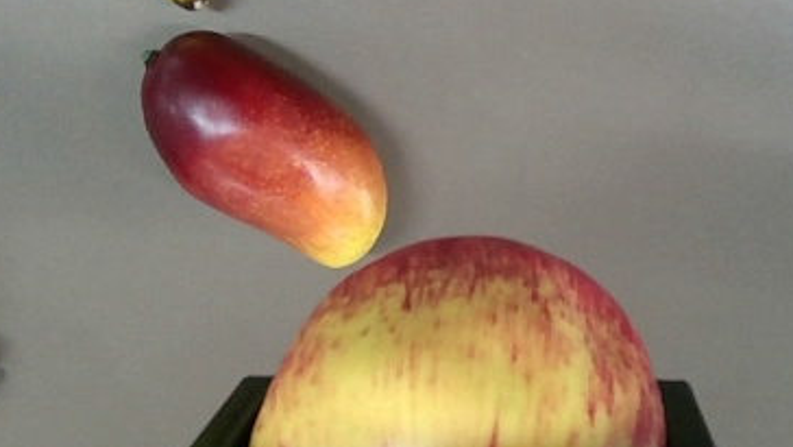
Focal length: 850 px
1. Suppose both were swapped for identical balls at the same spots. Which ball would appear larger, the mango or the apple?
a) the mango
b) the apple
b) the apple
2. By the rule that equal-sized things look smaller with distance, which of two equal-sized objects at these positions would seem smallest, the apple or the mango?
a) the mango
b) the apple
a) the mango
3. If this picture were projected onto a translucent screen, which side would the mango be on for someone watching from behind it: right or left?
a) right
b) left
a) right
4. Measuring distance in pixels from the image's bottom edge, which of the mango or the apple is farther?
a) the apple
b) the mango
b) the mango
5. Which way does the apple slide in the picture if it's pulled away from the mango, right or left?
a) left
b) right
b) right
